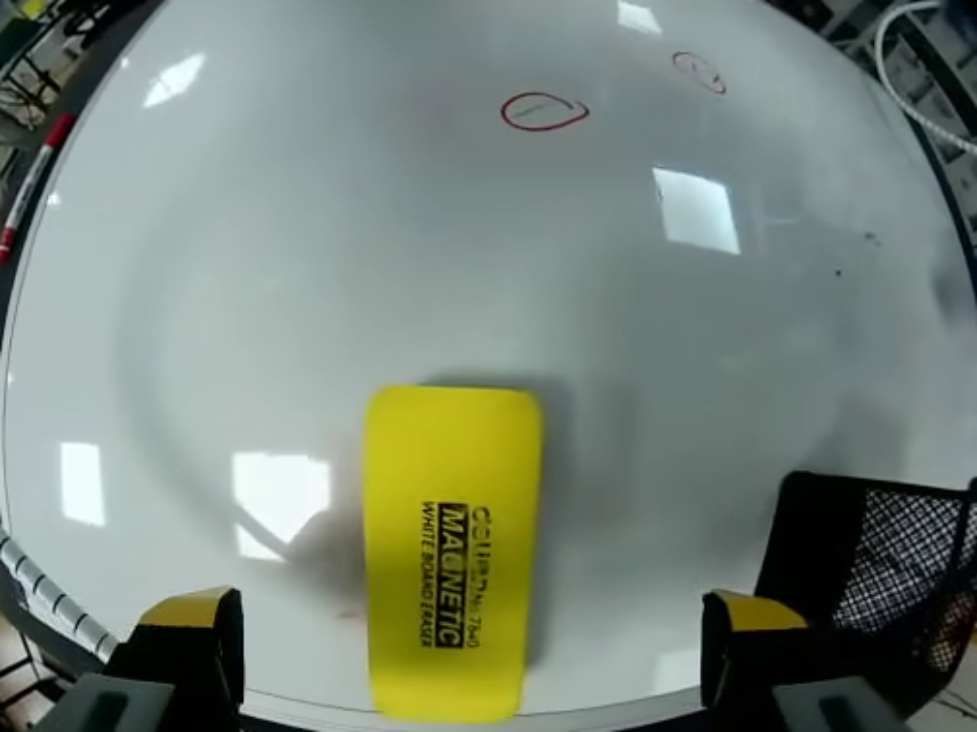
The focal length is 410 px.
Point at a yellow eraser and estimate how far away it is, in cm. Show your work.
Location: (451, 452)
Opposite edges: (366, 555), (532, 555)
Apparent size = 532 - 366 = 166 px
Real size: about 4.7 cm
Depth = focal length * real size / apparent size = 410 * 4.7 / 166 = 11.6 cm
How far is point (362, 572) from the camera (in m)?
0.14
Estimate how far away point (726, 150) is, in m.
0.14
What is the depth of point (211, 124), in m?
0.14
